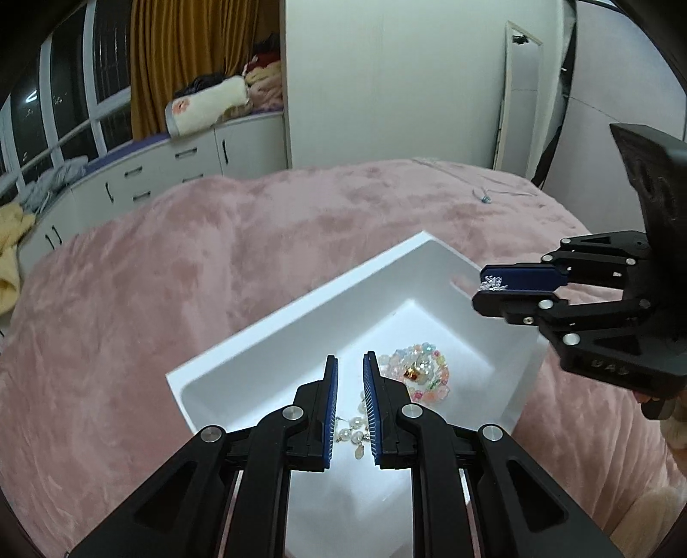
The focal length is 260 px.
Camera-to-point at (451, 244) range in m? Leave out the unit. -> 0.420
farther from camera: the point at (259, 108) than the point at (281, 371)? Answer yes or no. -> Yes.
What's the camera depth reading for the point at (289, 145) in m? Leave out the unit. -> 0.964
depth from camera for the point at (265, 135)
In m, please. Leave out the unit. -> 1.148
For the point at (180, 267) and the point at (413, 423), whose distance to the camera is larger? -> point at (180, 267)
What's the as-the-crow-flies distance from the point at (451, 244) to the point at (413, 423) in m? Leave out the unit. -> 0.404
